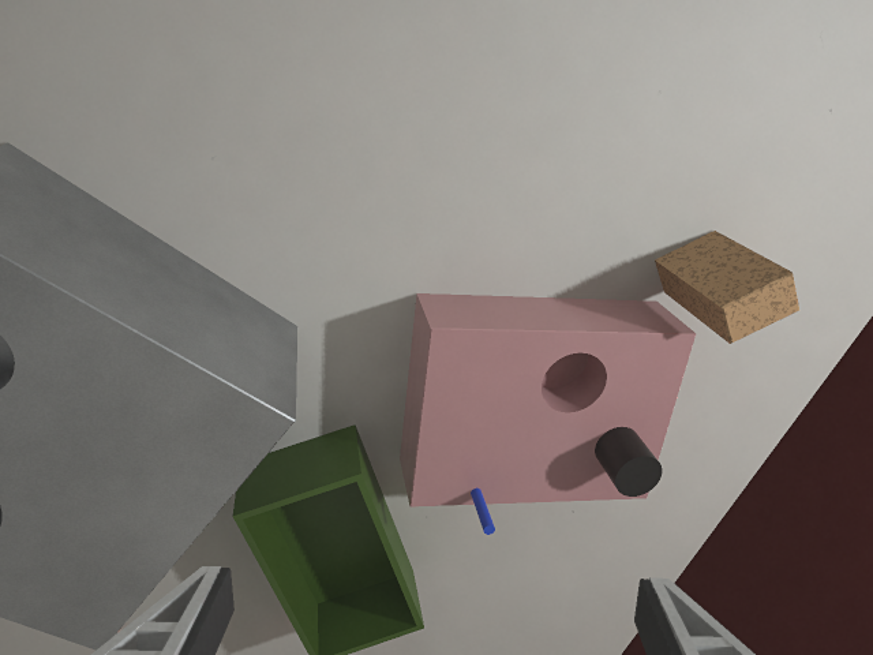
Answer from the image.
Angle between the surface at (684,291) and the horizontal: 90°
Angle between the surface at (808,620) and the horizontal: 90°
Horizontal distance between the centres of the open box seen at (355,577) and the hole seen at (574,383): 14.6 centimetres
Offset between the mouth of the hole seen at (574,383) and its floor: 2.2 centimetres
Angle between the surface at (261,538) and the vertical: 1°
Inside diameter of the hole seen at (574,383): 3.1 centimetres
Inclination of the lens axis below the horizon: 62°
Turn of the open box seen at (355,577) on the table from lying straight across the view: 75°
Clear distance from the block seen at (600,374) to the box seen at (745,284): 0.5 centimetres
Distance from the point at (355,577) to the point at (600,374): 18.0 centimetres
